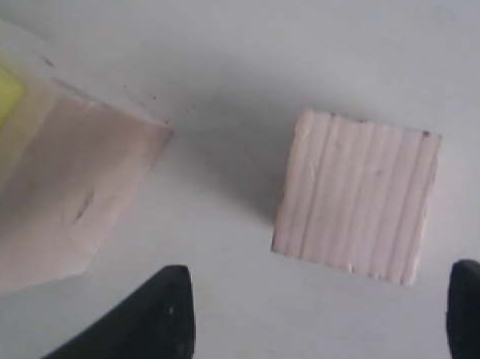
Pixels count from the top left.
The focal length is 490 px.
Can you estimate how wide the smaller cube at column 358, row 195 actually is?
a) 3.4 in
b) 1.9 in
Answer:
b) 1.9 in
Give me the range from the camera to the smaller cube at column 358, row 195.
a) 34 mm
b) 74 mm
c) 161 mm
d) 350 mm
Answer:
c) 161 mm
